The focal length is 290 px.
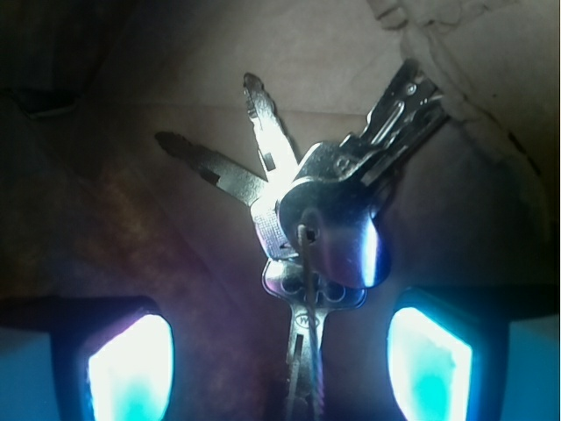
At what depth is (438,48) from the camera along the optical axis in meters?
0.063

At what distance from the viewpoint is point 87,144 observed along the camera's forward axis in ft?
0.314

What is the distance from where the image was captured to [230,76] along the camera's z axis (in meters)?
0.079

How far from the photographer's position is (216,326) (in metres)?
0.096

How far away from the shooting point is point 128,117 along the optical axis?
0.300ft

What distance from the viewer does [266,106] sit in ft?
0.256

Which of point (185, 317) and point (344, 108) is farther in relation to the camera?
point (185, 317)

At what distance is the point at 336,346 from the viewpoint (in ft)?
0.291

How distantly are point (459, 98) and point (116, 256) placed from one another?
102 mm

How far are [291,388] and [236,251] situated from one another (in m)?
0.050

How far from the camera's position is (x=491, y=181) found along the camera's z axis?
6.5cm

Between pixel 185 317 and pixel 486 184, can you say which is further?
pixel 185 317

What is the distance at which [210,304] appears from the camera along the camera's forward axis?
97 millimetres

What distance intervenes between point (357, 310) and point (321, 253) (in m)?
0.022

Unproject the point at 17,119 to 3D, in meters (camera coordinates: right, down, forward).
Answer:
(-0.065, -0.025, 0.069)

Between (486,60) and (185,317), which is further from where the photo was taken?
(185,317)

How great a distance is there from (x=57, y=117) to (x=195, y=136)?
0.048 m

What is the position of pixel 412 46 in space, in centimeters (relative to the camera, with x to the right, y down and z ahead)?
(3.4, -3.9, 6.4)

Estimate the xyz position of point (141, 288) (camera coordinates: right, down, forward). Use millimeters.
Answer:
(-40, 24, 92)

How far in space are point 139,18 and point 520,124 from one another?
0.344 ft
